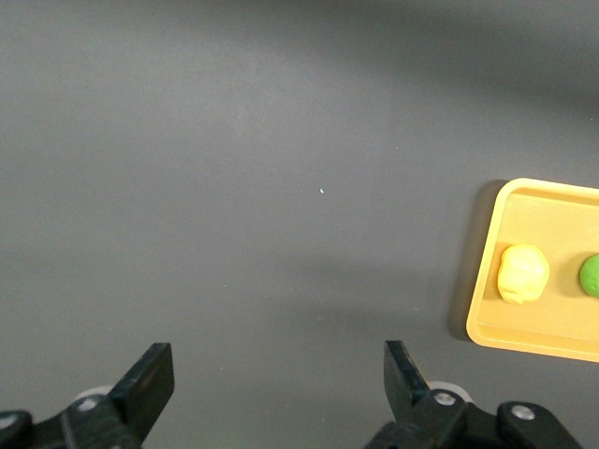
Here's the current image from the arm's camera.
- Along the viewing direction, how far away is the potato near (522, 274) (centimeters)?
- 52.2 centimeters
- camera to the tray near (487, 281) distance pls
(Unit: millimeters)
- 569 millimeters
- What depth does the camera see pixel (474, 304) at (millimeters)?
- 558 millimeters
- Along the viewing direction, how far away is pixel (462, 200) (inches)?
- 21.8 inches
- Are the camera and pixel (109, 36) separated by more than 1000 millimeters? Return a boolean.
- false
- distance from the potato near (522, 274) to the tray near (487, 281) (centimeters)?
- 5.7 centimeters
